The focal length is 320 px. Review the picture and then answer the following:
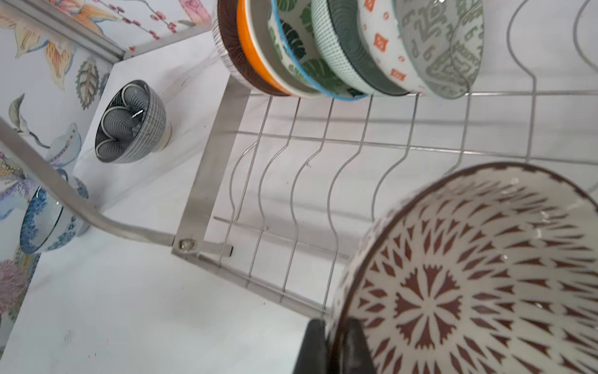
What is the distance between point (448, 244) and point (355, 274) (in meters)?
0.065

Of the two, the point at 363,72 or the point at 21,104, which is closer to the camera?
the point at 363,72

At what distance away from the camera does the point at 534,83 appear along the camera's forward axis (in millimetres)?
215

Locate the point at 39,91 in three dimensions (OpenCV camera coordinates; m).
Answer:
(-0.483, -0.172, 0.644)

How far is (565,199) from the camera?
9.8 centimetres

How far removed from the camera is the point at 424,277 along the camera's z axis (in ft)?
0.444

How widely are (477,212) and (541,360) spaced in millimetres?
60

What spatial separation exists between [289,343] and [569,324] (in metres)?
0.219

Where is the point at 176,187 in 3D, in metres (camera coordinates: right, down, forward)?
(-0.159, -0.002, 0.447)

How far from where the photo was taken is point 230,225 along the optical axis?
350mm

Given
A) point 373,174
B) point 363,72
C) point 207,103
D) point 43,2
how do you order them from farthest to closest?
point 43,2 > point 207,103 > point 373,174 > point 363,72

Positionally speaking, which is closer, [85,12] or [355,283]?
[355,283]

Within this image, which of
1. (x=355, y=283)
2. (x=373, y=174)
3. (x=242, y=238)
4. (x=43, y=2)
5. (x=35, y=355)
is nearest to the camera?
(x=355, y=283)

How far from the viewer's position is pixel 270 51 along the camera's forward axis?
0.777 feet

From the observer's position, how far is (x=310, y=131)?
32.7 centimetres

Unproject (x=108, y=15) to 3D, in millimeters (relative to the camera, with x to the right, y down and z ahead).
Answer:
(-352, -303, 613)

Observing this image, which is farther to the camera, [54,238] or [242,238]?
[54,238]

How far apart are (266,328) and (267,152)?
0.163 metres

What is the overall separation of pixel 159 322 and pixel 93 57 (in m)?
0.579

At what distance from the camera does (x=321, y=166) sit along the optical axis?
0.309 m

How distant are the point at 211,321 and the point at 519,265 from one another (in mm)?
300

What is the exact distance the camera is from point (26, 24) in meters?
0.618

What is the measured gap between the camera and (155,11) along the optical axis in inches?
22.75
